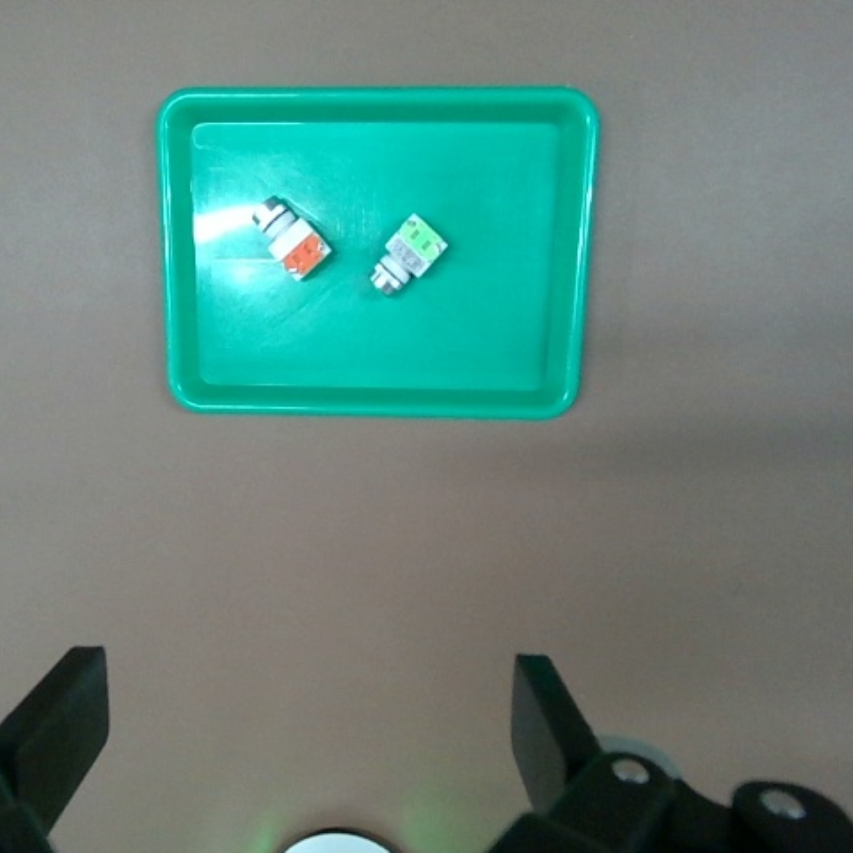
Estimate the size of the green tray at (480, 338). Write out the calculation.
Physical size ≈ 33.4 cm
Edge pixels: (166, 253), (587, 253)
Apparent size = 587 - 166 = 421 px
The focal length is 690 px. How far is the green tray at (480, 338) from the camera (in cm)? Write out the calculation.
Depth = focal length × physical size / apparent size = 690 × 33.4 / 421 = 54.7 cm
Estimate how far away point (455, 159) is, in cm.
54.5
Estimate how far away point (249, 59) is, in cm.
53.5
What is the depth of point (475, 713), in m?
0.656
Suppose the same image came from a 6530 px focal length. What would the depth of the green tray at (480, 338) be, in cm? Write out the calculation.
Depth = focal length × physical size / apparent size = 6530 × 33.4 / 421 = 518.1 cm
